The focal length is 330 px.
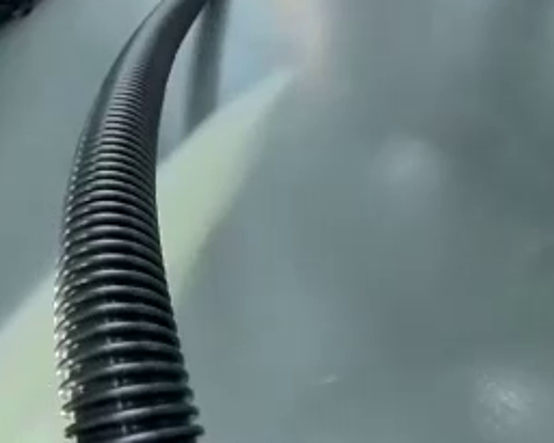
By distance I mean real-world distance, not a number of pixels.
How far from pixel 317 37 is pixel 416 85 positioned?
100 millimetres

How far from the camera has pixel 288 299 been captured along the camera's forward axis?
20.4 cm

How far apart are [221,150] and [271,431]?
0.669ft

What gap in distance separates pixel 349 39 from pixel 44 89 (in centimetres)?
34.6

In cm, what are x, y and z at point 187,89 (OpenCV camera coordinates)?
(-7.6, -12.5, 29.5)

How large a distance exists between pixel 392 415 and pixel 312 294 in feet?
0.28

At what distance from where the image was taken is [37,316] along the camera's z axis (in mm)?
204

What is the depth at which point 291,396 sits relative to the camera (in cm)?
17.8

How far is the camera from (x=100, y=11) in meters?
0.40

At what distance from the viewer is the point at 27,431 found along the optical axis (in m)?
0.16

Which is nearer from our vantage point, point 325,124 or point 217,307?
point 217,307

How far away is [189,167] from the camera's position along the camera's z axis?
0.837 feet

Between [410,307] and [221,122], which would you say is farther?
[221,122]

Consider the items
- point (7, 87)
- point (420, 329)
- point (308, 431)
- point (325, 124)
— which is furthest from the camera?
point (7, 87)

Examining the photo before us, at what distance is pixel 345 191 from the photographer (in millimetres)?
237

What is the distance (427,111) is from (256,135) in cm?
13.4

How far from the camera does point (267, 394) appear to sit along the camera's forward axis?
17.9 centimetres

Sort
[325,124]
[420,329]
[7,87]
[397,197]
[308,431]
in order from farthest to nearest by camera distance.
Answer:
1. [7,87]
2. [325,124]
3. [397,197]
4. [420,329]
5. [308,431]

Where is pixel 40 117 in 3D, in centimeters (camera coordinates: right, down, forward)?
(-26.0, -13.6, 31.2)

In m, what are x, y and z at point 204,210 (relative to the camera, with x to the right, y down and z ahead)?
(-0.051, -0.009, 0.237)

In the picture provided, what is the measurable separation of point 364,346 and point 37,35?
0.60 metres

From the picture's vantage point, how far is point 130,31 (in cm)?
35.8

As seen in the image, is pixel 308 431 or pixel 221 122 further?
pixel 221 122
